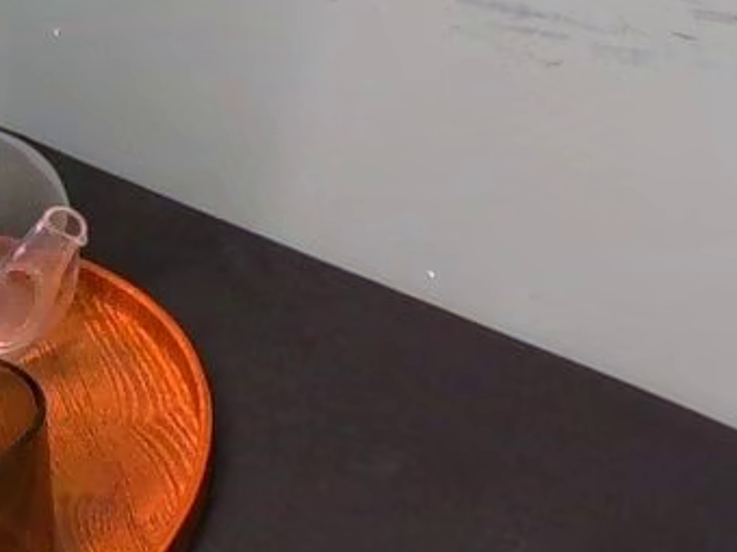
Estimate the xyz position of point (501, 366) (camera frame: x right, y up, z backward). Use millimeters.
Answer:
(66, -45, -416)

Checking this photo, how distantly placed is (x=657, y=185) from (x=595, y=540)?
168 millimetres

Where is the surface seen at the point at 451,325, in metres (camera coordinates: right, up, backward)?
(0.045, -0.027, -0.449)

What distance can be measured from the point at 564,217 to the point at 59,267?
226 mm

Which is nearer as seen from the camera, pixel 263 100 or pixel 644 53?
pixel 644 53

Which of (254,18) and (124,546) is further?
(254,18)

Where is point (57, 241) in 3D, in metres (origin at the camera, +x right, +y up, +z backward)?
(-0.108, 0.011, -0.321)

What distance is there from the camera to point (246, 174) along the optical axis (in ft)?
1.72

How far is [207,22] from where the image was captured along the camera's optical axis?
1.662ft

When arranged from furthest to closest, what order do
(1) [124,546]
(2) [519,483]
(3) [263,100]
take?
(3) [263,100]
(2) [519,483]
(1) [124,546]

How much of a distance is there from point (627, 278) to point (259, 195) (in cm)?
22.7

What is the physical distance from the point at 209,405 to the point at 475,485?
0.365 ft

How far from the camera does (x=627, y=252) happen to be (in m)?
0.40

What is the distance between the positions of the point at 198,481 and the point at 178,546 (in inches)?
1.12

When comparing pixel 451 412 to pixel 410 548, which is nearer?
pixel 410 548

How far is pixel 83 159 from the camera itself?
1.972 feet

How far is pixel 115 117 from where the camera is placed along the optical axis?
0.57m

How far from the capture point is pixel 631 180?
15.35 inches

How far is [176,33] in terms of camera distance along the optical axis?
1.711 ft

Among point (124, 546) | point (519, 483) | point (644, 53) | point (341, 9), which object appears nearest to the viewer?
point (124, 546)

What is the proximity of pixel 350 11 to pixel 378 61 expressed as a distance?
0.03 meters

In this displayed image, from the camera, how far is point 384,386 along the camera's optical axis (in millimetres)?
392

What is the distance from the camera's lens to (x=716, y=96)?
358mm
